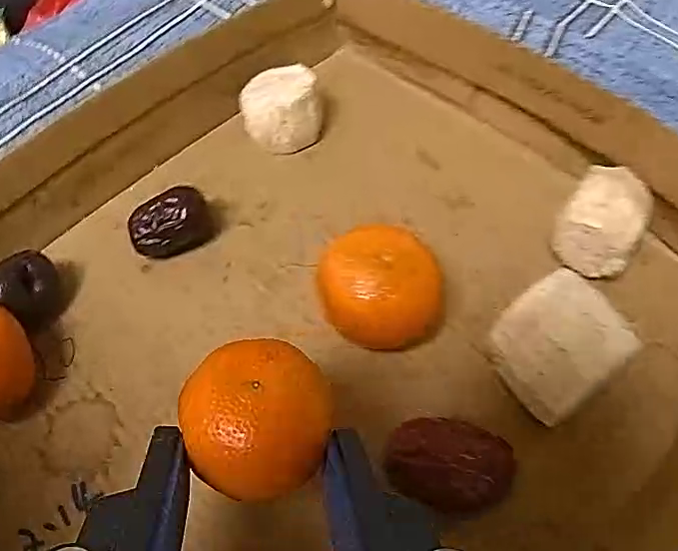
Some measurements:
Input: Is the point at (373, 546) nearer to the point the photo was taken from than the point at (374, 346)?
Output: Yes.
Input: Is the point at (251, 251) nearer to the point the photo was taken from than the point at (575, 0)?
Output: Yes.
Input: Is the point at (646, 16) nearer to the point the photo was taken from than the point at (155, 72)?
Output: No.
